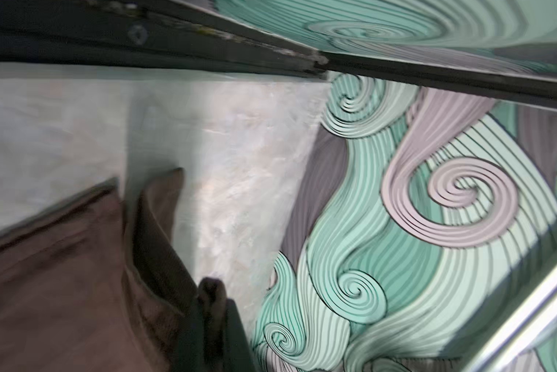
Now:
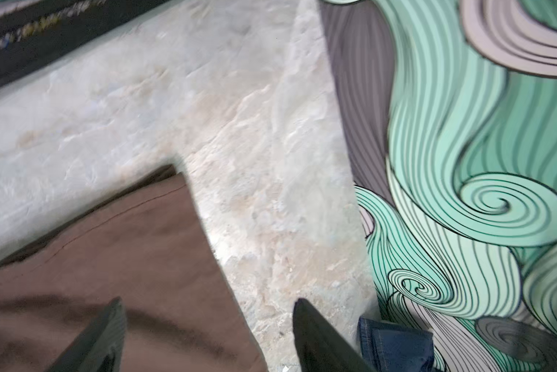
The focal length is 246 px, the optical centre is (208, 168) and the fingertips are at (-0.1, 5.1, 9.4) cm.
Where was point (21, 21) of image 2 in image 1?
[198, 20]
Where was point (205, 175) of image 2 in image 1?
[238, 199]
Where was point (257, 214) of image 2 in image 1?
[241, 244]
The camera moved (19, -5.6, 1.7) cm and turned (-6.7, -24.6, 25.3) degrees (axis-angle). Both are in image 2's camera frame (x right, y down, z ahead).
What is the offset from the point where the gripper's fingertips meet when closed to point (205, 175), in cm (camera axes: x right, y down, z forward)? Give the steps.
Match in image 1: (238, 199)
Lens distortion: small
Without the rotation = (238, 199) rotated by (6.7, 24.6, -25.3) degrees = (361, 129)
Shift in x = 361 - 205 = 156 px
Pixels from centre = 361 - 208 = 153 px
Depth = (focal length * move right - pixels from centre * move ahead) / shift = (246 * 19 - 153 * 1.7) / 156 = (4674 - 260.1) / 156 = 4413.9 / 156 = 28.3 cm
Right of the camera = (x - centre x) * depth / focal length = (205 - 208) * 28.3 / 246 = -0.3 cm
Down from the camera = (y - centre y) * depth / focal length = (175 - 168) * 28.3 / 246 = 0.8 cm
Offset = (right, down, depth) - fingertips = (-0.3, 0.8, 28.3) - (-0.1, 5.1, 9.4) = (-0.2, -4.3, 18.9) cm
Between the fingers? no
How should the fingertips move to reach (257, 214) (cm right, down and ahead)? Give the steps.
Match in image 1: (241, 244)
Lens distortion: small
Without the rotation = (241, 244) rotated by (6.7, 24.6, -25.3) degrees = (387, 175)
Shift in x = 387 - 257 = 130 px
Pixels from centre = 387 - 208 = 179 px
Depth = (focal length * move right - pixels from centre * move ahead) / shift = (246 * 19 - 179 * 1.7) / 130 = (4674 - 304.3) / 130 = 4369.7 / 130 = 33.6 cm
Right of the camera ≈ 6.7 cm
Down from the camera ≈ 5.8 cm
Offset = (right, down, depth) - fingertips = (6.7, 5.8, 33.6) - (-0.1, 5.1, 9.4) = (6.8, 0.7, 24.2) cm
Between the fingers? no
